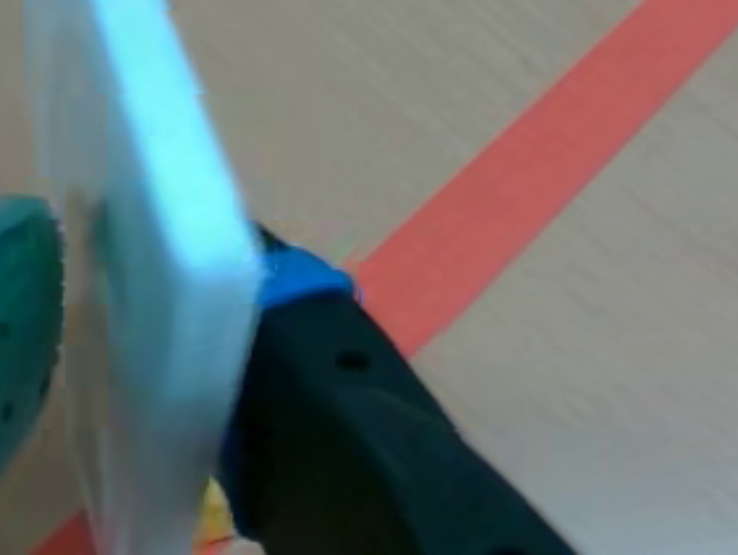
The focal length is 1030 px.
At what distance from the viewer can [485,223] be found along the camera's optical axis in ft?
0.68

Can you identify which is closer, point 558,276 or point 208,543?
point 208,543

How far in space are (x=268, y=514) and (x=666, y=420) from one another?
0.11 m

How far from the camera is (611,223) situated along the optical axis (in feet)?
0.70

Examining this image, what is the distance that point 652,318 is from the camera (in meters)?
0.20

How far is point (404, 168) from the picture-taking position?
210mm

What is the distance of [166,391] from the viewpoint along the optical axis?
74 mm

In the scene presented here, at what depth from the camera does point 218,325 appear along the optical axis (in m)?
0.07

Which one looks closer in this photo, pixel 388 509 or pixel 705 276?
pixel 388 509

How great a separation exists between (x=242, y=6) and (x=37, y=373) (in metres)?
0.13

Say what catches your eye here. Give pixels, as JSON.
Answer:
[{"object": "card", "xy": [116, 116]}]

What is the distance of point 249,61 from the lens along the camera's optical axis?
0.22 m

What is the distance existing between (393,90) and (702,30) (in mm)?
78

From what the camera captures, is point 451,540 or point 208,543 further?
point 208,543

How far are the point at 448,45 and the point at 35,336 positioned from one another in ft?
0.46

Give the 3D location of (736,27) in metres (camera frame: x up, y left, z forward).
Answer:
(0.059, -0.085, 0.250)

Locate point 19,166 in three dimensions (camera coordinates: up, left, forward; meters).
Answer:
(0.022, 0.068, 0.192)

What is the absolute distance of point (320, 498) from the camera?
83 millimetres
